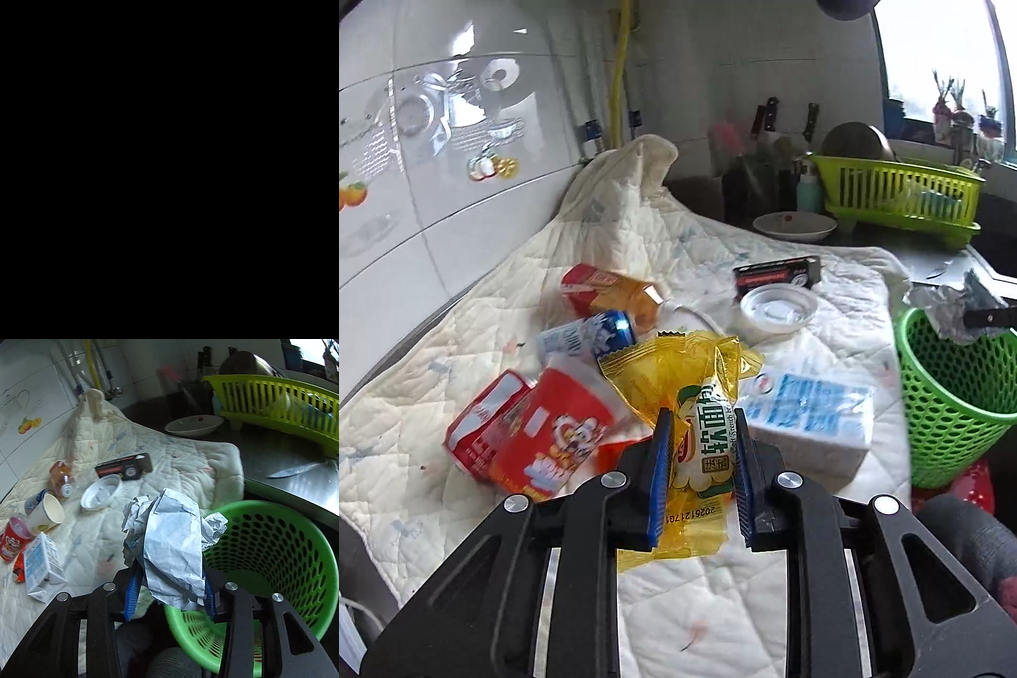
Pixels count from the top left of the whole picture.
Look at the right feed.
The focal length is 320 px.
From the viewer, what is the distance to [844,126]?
540mm

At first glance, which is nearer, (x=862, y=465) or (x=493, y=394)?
(x=862, y=465)

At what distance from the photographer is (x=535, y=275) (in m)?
0.46

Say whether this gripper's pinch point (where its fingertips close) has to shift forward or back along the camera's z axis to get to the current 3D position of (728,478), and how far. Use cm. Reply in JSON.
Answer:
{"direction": "back", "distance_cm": 2.5}

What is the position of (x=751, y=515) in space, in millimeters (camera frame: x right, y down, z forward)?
(17, 43, 68)

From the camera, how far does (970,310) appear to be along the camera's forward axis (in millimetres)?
225

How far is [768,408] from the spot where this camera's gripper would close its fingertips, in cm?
11.4

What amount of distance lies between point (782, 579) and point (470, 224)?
530mm

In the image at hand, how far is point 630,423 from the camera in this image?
29.5cm

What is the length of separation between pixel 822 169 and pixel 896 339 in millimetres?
410

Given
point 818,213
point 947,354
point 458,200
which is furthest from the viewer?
point 818,213

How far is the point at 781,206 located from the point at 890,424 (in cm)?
74.0

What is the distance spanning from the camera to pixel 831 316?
0.37 metres

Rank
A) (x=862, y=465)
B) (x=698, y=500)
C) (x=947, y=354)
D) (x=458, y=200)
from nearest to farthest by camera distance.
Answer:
(x=698, y=500) → (x=862, y=465) → (x=458, y=200) → (x=947, y=354)

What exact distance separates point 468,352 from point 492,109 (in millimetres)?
371

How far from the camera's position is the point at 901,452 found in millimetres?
208

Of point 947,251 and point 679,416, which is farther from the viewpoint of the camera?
point 947,251

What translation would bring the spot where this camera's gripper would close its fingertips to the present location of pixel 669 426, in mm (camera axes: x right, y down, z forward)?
(-12, -5, -24)

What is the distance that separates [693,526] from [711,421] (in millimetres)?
40

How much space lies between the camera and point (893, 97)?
602mm

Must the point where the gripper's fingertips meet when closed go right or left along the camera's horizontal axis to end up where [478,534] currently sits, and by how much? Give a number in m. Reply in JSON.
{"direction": "left", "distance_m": 0.056}

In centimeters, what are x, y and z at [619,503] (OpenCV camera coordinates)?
(-1.5, 4.1, 7.3)

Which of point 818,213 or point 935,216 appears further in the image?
point 818,213

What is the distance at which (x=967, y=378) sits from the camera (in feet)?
1.36

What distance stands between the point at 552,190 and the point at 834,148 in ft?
1.95

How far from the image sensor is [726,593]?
0.16 meters

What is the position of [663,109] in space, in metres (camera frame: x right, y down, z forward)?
(-0.049, -0.592, 0.680)
